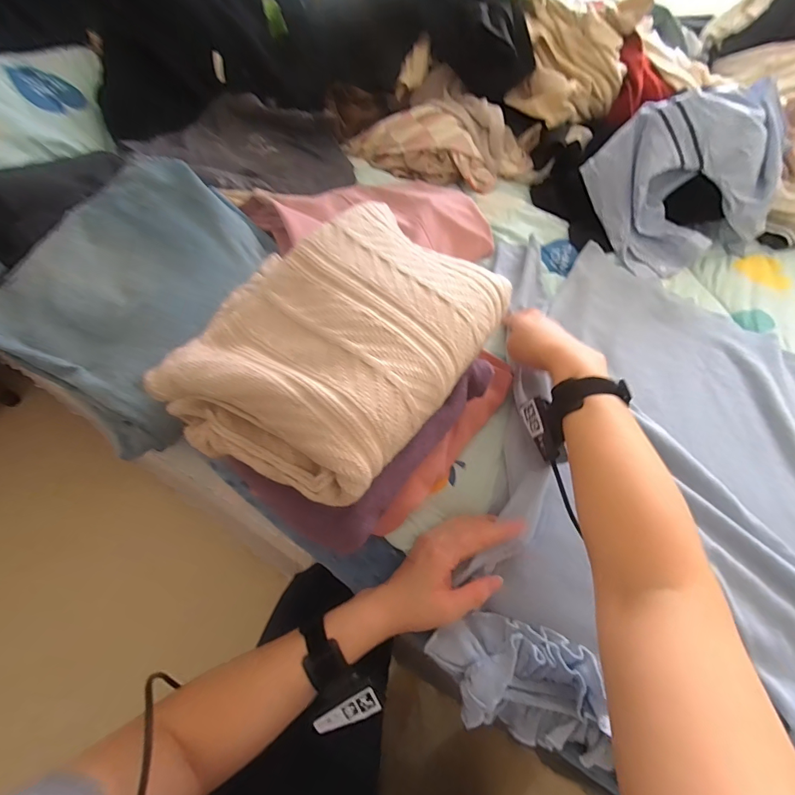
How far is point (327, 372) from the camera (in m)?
0.335
